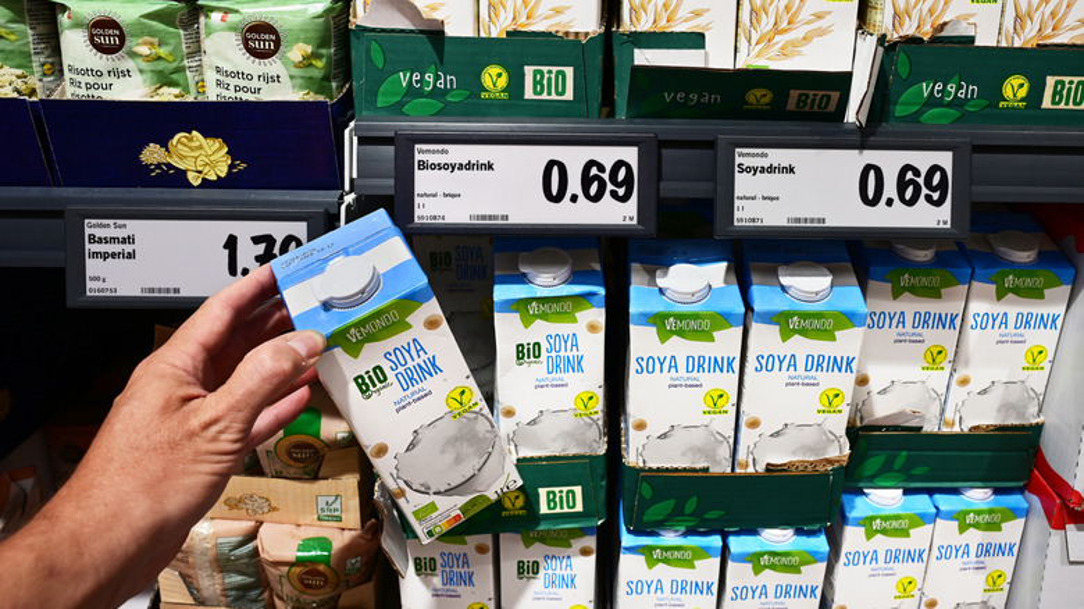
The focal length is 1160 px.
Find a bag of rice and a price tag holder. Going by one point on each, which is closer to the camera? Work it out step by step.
Bag of rice: pixel (306, 440), depth ≈ 88.0 cm
Price tag holder: pixel (526, 182), depth ≈ 74.9 cm
Comparison: 74.9 < 88.0
Closer to the camera: price tag holder
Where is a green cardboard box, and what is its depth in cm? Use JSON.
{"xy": [475, 74], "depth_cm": 76.4}
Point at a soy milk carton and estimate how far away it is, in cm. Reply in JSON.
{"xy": [396, 373], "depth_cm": 74.4}
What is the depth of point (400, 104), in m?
0.771
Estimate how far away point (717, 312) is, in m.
0.786
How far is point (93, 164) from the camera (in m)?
0.773
